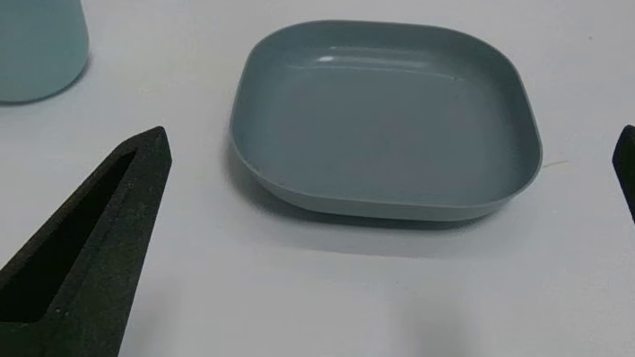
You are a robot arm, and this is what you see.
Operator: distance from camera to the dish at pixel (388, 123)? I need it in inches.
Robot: Its depth is about 11.5 inches.
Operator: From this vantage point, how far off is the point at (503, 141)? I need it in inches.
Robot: Roughly 11.0 inches from the viewpoint.
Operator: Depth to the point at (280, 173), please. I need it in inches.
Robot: About 10.4 inches.
